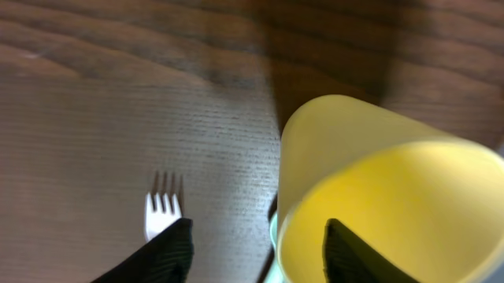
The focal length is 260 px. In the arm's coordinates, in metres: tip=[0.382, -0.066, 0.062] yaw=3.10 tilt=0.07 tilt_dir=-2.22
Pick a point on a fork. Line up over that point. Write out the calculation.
Fork: pixel (161, 215)
Where the gripper would land: (248, 150)
Error right in the image ≈ -0.061 m
Error up in the image ≈ -0.050 m
Image right, in the arm's axes = (cos(yaw), sin(yaw)) = (cos(3.10), sin(3.10)) = (-0.999, 0.042)
Image up, in the arm's axes = (-sin(yaw), cos(yaw)) = (-0.042, -0.999)
Move = error right · image right + error up · image up = -0.061 · (-0.999, 0.042) + (-0.050) · (-0.042, -0.999) = (0.063, 0.047) m
Target = tip + move = (0.382, -0.066) + (0.063, 0.047) = (0.445, -0.019) m
Distance to move = √(0.063² + 0.047²) = 0.079 m
Lined up already (within 0.02 m)? 0.079 ≥ 0.02, so no
